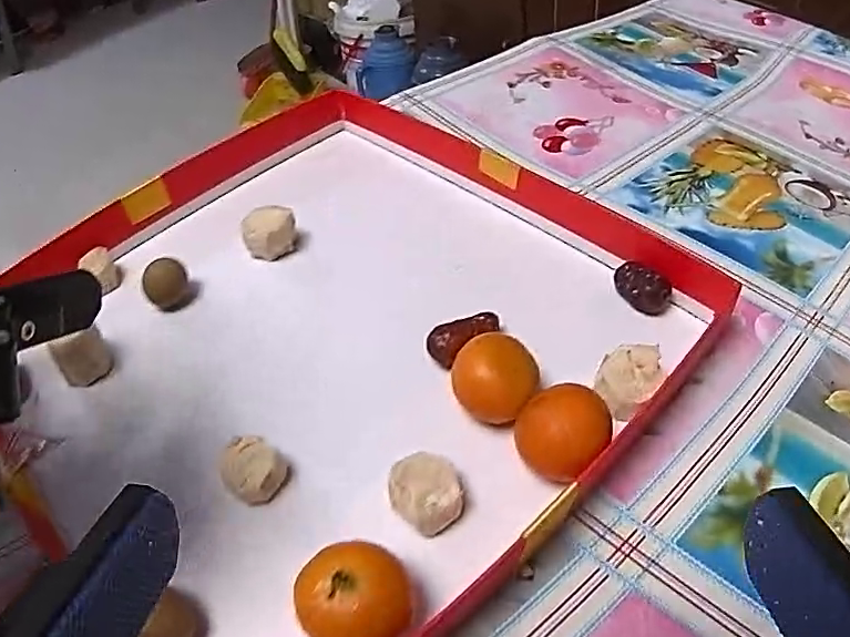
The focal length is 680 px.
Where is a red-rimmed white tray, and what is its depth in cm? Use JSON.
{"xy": [425, 228], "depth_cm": 33.7}
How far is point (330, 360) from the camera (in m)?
0.275
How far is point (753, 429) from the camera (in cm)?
24.7
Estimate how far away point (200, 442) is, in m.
0.245
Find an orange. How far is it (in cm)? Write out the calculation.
Pixel: (492, 373)
Edge pixels: (467, 411), (519, 343)
Span in the image = √((519 - 467)² + (411 - 343)²) = 86 px
True span ≈ 3.1 cm
Distance from the camera = focal length × true span / span in the image = 680 × 3.1 / 86 = 24.5 cm
